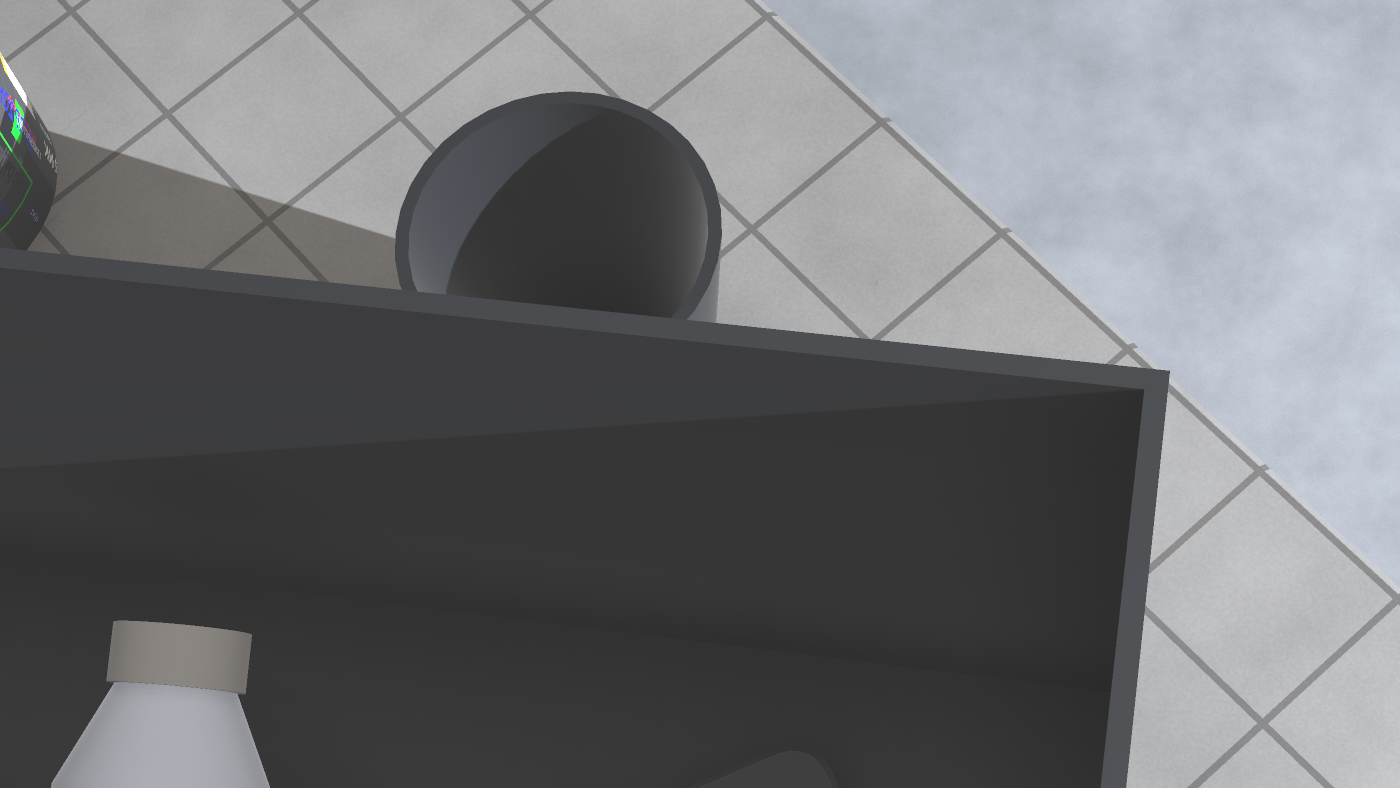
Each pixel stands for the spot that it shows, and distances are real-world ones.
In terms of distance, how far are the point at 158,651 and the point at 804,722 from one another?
14.9 cm

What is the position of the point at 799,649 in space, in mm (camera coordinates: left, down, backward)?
(-23, 59, -651)

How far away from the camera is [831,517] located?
1.876 ft

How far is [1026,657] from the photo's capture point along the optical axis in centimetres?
63.1

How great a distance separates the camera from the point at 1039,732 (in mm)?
641

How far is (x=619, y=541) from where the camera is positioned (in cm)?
60.5

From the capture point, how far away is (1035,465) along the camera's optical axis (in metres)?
0.530

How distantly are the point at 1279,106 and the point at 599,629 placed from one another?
3.772 ft

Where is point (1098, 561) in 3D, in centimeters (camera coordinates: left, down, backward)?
(-8.1, 3.4, -57.0)

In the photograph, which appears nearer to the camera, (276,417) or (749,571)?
(276,417)

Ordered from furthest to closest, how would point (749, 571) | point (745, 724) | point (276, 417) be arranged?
1. point (745, 724)
2. point (749, 571)
3. point (276, 417)

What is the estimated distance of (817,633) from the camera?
63.9 cm

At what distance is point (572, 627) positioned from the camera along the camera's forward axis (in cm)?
66.2

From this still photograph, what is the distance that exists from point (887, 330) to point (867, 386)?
0.181 metres

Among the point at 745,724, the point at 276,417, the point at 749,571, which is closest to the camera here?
the point at 276,417

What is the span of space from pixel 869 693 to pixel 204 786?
15.5cm

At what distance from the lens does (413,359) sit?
532 millimetres

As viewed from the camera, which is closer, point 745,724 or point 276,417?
point 276,417

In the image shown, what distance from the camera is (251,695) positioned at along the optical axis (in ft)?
2.175

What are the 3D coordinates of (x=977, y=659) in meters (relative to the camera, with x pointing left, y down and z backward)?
(-0.063, 0.060, -0.637)

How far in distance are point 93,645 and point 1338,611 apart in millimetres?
293

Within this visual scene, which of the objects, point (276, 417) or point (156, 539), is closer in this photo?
point (276, 417)

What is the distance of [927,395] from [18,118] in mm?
289
